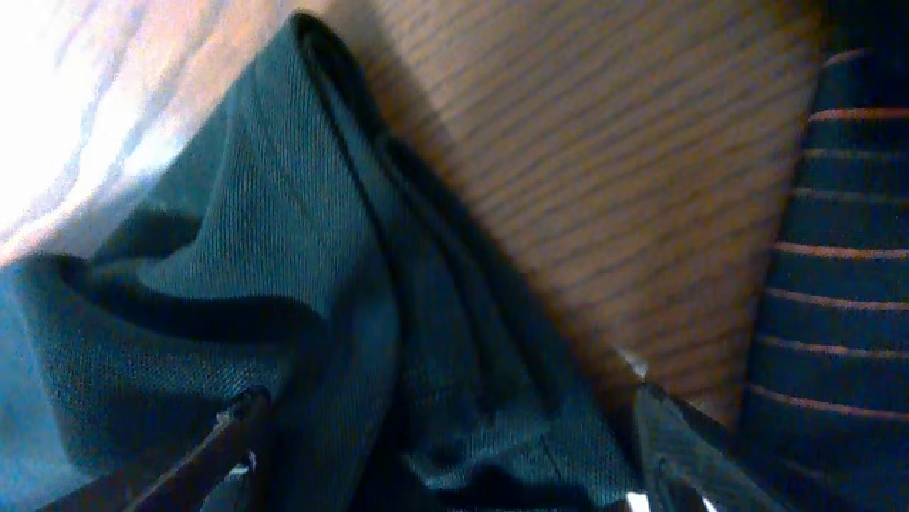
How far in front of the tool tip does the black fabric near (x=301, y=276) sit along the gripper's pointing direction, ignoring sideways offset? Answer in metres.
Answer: I'd say 0.027 meters.
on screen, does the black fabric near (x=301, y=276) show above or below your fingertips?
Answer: The black fabric near (x=301, y=276) appears above the fingertips in the image.
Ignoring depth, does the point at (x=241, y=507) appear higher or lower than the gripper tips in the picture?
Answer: The point at (x=241, y=507) is lower in the picture.
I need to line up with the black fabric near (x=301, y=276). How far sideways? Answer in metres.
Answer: About 0.036 meters left.
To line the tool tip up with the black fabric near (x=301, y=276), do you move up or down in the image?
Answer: Camera frame says up.
